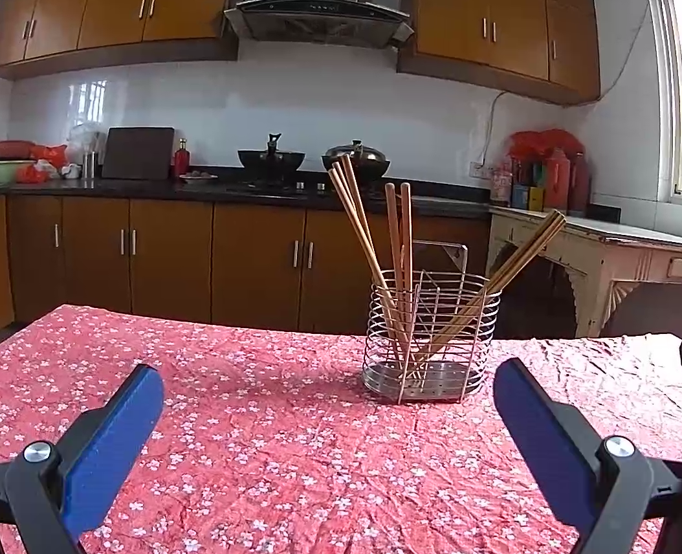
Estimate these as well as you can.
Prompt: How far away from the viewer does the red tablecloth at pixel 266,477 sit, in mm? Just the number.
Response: 294

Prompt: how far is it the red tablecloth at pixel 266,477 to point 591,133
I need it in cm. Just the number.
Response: 240.6

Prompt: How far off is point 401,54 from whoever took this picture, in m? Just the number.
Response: 1.888

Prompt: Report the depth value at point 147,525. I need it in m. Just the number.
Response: 0.216

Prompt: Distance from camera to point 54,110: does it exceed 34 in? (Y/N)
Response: Y

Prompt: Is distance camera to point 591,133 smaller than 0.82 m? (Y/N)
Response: N

